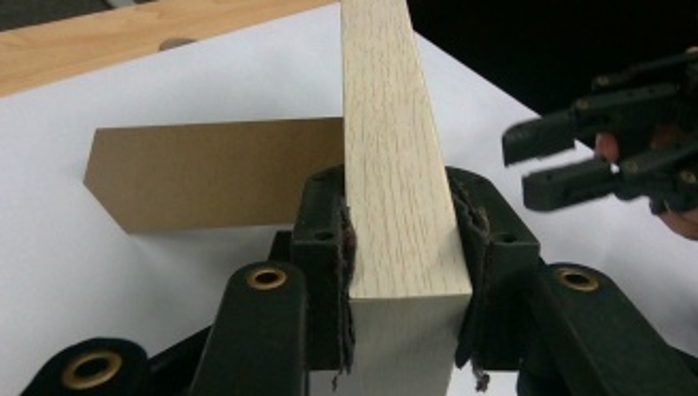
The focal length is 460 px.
Operator: Find any worktop and give the pixel.
Robot: (28, 256)
Operator: what is distance between the spot at pixel (650, 275) and the spot at pixel (507, 265)
Measure in centimetres.
Robot: 39.7
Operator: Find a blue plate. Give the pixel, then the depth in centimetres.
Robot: Not in this picture.
Operator: How far is the spot at pixel (307, 243) from where the picture was taken in centimetres?
Robot: 7.8
